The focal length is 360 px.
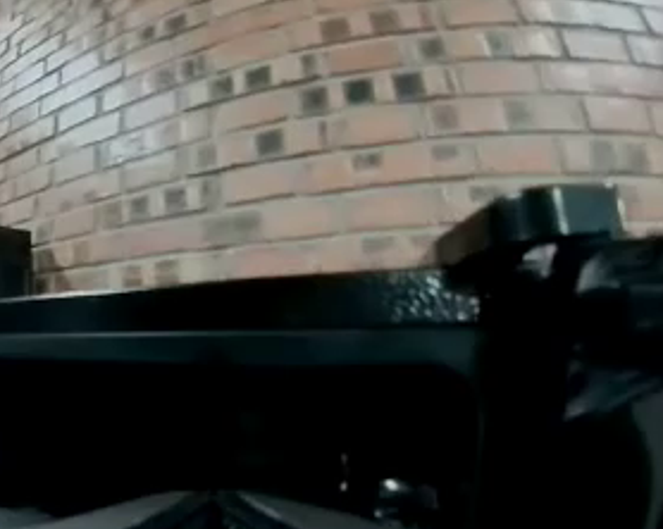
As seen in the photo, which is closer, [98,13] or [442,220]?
[442,220]

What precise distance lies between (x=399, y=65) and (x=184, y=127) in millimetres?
345

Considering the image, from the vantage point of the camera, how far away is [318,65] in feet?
1.778

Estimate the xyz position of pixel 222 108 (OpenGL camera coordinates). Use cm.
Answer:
(-16.1, 25.7, -55.3)

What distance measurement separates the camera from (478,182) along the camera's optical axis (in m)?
0.497

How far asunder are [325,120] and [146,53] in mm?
383

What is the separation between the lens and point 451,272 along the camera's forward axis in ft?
0.420

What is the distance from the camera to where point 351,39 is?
54.1 centimetres

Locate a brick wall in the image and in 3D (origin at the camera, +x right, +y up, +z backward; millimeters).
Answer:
[397, 36], at (114, 343, -534)

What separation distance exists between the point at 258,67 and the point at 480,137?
13.55 inches

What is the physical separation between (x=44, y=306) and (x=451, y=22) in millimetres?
641

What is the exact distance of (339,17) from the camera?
1.798 ft

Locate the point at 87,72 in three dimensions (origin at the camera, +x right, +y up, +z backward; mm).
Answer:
(-471, 428, -606)

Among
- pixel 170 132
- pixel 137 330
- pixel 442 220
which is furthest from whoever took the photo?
pixel 170 132

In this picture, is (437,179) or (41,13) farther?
(41,13)

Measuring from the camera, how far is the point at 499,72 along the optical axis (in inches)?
20.12

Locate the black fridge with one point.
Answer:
[184,370]

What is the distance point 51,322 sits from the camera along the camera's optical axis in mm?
138

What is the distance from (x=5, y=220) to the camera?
0.595m
